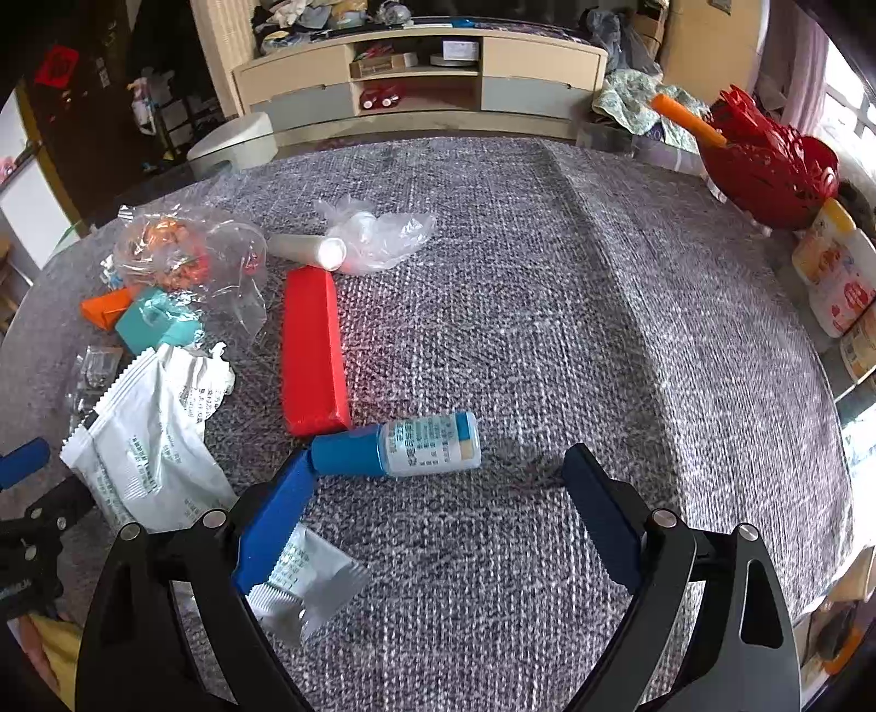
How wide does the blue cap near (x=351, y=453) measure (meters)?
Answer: Probably around 0.015 meters.
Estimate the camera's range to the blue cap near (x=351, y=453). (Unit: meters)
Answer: I'd estimate 0.106 meters.
